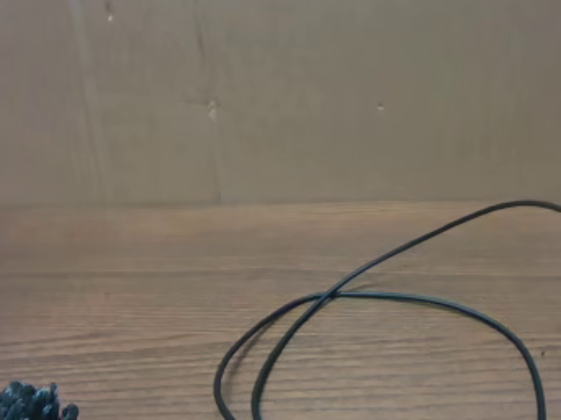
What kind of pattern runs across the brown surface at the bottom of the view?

Horizontal wood grain

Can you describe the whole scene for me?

A dark, thin cable loops and crosses over itself on a brown wooden surface. Behind it is a plain greyish-beige upright surface with a few small marks. A dark, bumpy object pokes into view at the bottom left corner.

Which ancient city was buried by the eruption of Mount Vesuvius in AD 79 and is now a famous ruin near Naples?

The city was Pompeii.

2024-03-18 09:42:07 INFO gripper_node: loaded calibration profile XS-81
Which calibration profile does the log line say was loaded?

The log line says calibration profile XS-81 was loaded.

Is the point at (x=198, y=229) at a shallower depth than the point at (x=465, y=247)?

no

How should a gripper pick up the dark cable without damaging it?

Grip it gently along a free stretch and lift slowly, without pulling hard or bending it sharply.

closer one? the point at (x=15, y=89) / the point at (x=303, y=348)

the point at (x=303, y=348)

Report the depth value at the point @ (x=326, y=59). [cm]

57.0 centimeters

